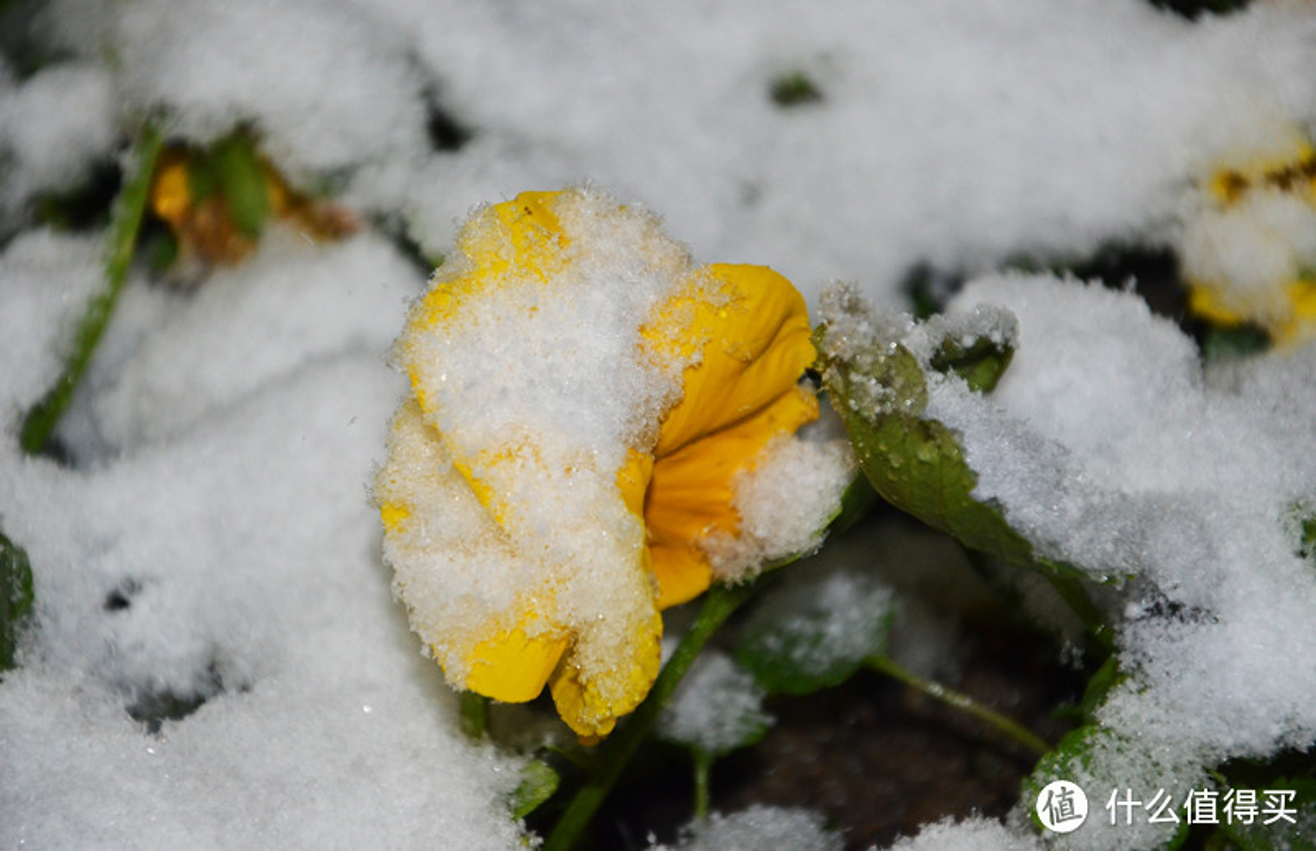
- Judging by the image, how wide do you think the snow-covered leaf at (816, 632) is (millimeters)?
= 12
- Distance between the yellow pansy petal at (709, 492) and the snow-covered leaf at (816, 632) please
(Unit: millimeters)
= 25
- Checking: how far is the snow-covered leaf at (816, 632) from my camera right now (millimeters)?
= 193
